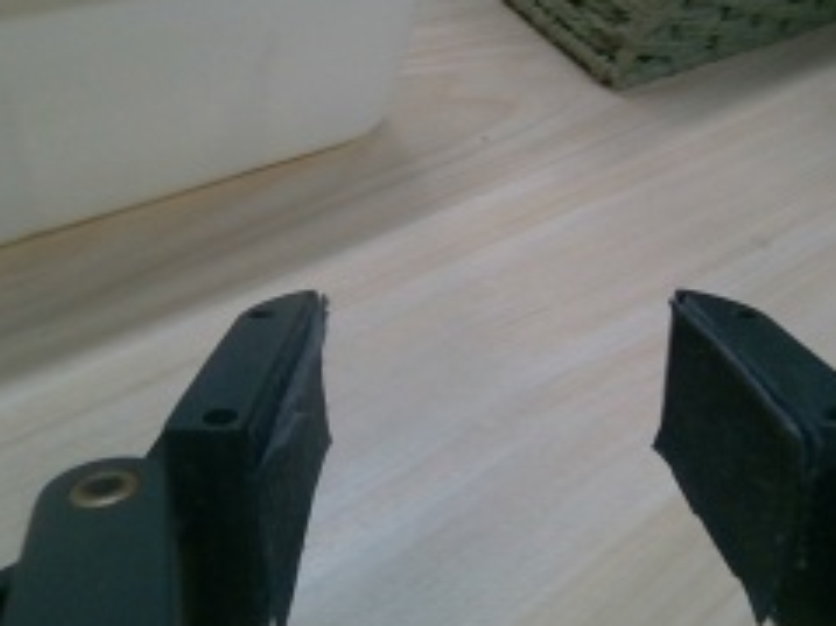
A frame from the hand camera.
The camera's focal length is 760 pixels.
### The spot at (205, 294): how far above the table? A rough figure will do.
0 cm

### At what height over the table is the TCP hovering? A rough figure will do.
6 cm

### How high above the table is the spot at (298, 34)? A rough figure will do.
5 cm

